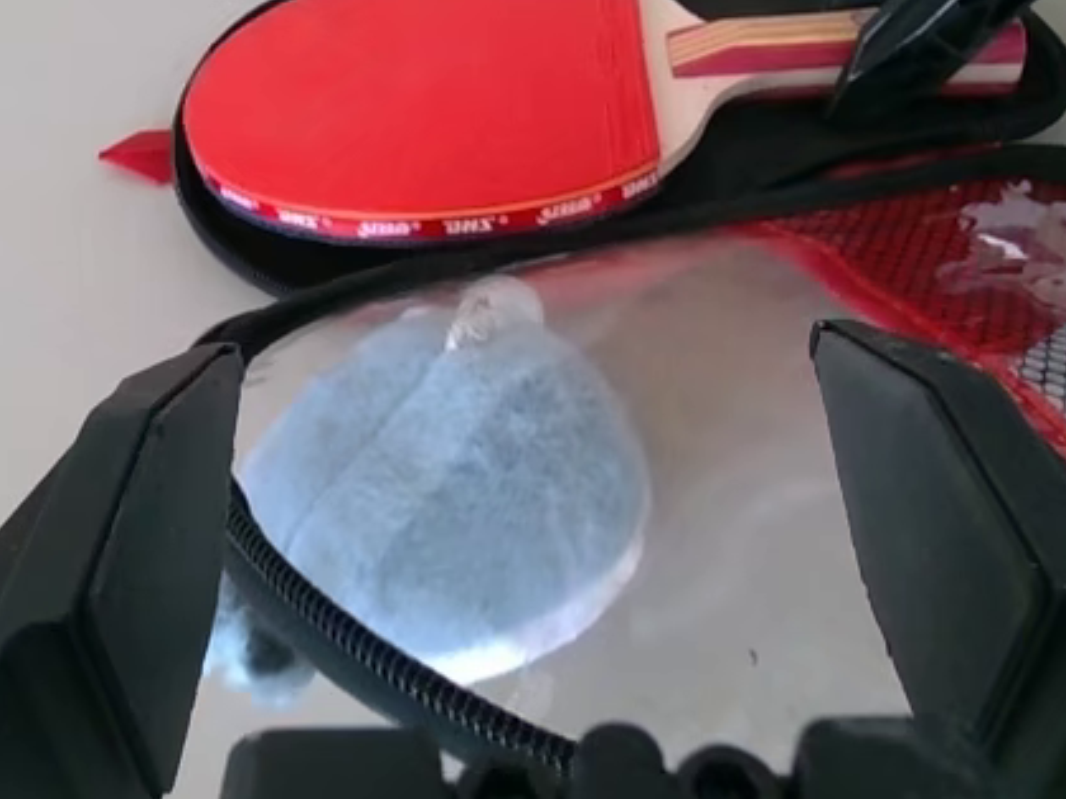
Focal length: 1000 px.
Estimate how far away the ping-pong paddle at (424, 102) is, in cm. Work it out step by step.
Real span ~ 20.3 cm
Endpoints: (183, 124), (840, 65)
Span in pixels = sqrt((840 - 183)**2 + (124 - 65)**2) = 660 px
Depth = focal length * real span / span in pixels = 1000 * 20.3 / 660 = 30.8 cm
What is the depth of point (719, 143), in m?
0.311
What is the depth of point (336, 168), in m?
0.292
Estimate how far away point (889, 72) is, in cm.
29.3
